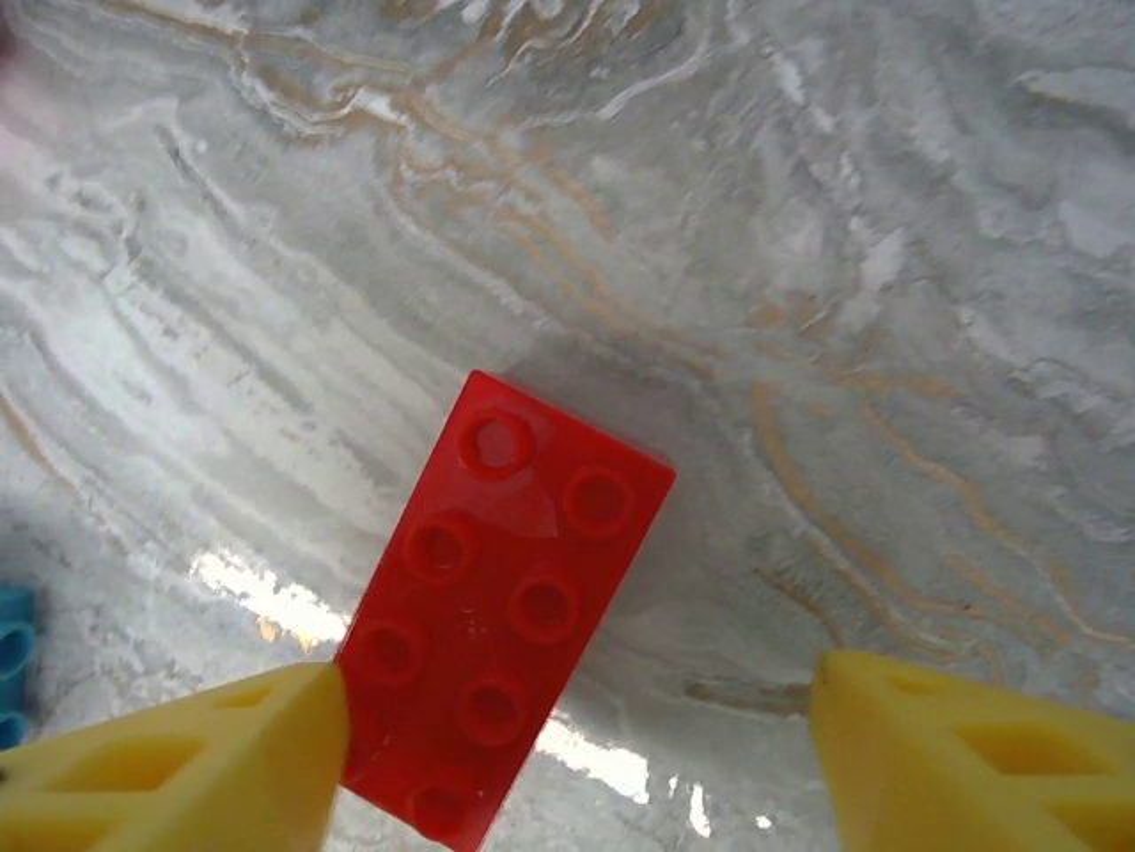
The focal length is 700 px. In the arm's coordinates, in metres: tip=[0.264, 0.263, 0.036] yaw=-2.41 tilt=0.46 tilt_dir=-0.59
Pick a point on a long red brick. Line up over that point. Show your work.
Long red brick: at (506, 629)
Where the gripper would land: (577, 689)
Gap right in the picture ~ -0.009 m
Gap up in the picture ~ 0.008 m
Picture right, in the arm's axes = (cos(yaw), sin(yaw)) = (cos(-2.41), sin(-2.41)) = (-0.744, -0.668)
Picture up, in the arm's axes = (-sin(yaw), cos(yaw)) = (0.668, -0.744)
Move = gap right * picture right + gap up * picture up = -0.009 * (-0.744, -0.668) + 0.008 * (0.668, -0.744) = (0.012, 0.000) m
New position = tip + move = (0.264, 0.263) + (0.012, 0.000) = (0.276, 0.263) m
Distance to move = sqrt(0.012**2 + 0.000**2) = 0.012 m
Lined up before moving (within 0.02 m)? 0.012 < 0.02, so yes
